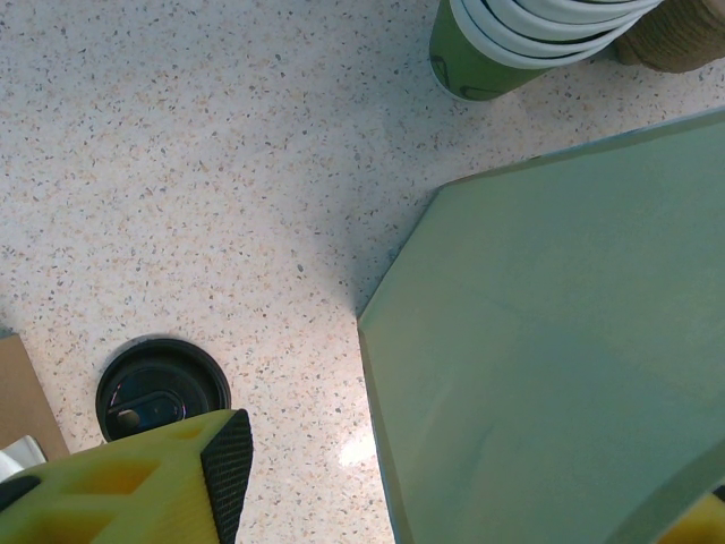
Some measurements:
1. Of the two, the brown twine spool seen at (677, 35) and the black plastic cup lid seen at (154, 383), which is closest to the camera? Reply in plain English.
I'd say the brown twine spool.
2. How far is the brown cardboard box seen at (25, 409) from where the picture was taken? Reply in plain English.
Roughly 28.1cm.
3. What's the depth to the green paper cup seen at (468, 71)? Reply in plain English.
It's about 24.1cm away.
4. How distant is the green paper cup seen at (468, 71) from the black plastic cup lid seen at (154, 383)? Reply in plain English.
Just about 27.4cm.
